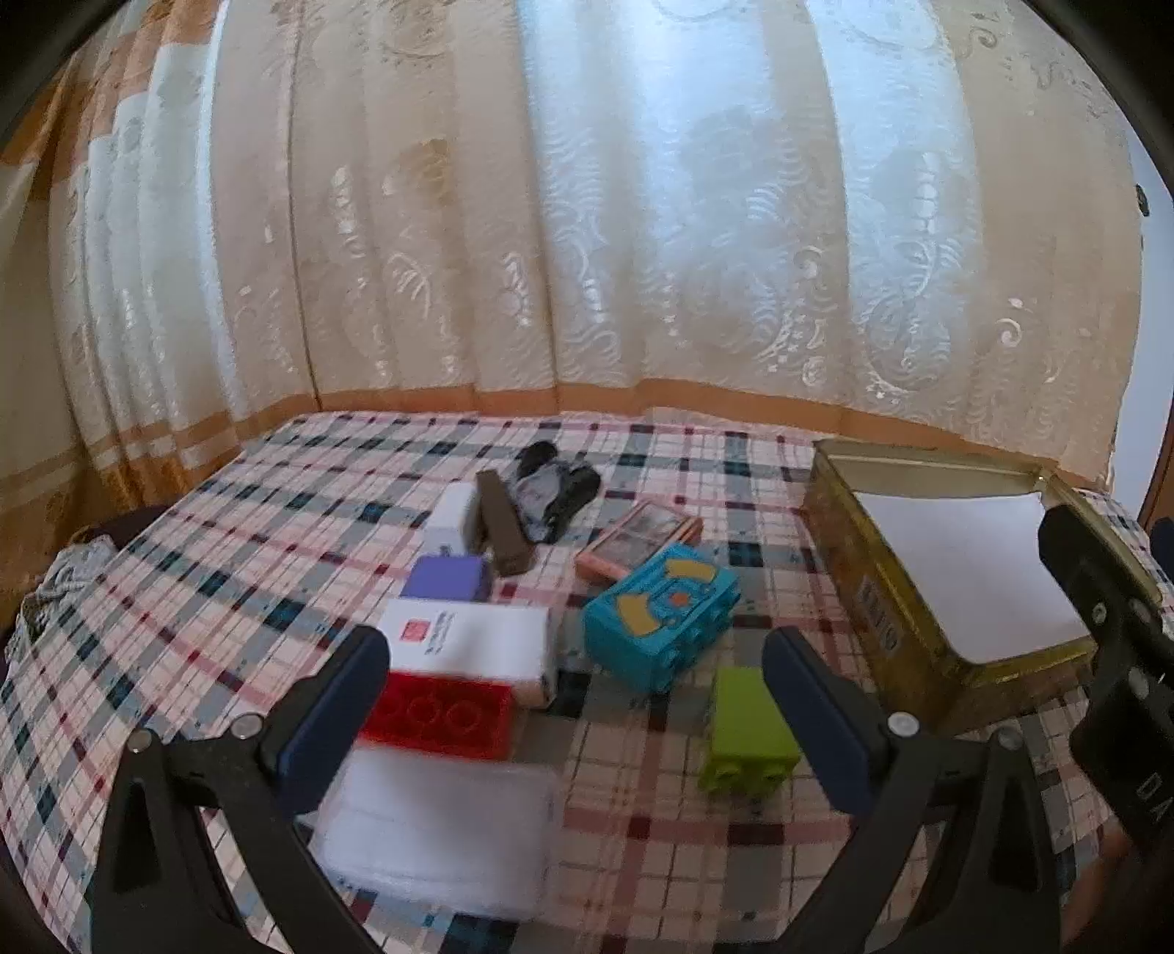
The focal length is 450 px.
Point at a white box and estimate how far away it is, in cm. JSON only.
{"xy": [450, 528], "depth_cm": 22.6}
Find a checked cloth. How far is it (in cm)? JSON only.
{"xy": [238, 591], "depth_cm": 22.8}
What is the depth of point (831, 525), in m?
0.233
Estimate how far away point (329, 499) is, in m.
0.320
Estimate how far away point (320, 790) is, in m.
0.061
